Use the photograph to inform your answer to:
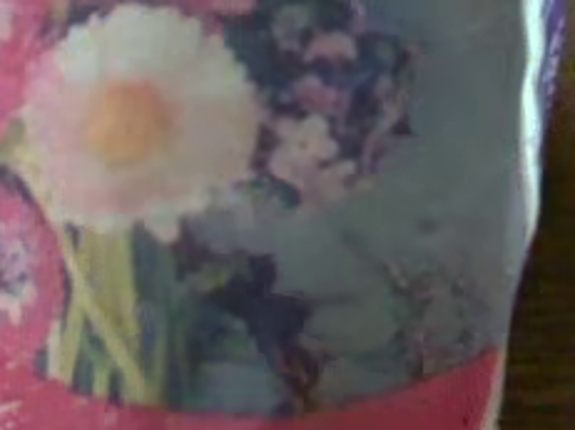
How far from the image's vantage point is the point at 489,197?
2.19 inches

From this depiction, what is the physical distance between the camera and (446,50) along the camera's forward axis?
5.5cm

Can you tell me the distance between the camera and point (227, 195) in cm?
5.1

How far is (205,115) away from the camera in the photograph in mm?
52

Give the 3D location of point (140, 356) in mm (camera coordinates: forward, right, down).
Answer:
(50, -9, 9)

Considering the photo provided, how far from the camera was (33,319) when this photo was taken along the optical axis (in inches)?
2.05

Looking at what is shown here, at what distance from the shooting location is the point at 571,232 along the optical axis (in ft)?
0.309

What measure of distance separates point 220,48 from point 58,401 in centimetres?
2.5

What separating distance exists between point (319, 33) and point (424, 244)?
1.5 cm

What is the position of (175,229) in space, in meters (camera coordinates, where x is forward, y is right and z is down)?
(0.050, -0.007, 0.001)

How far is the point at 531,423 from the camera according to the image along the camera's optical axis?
0.315 ft

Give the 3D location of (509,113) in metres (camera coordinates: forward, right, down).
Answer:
(0.057, 0.015, -0.007)

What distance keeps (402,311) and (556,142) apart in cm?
5.0

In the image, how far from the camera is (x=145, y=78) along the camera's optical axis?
52 millimetres

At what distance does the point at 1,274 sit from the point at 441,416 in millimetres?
31

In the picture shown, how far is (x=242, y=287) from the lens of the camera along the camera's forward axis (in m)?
0.050
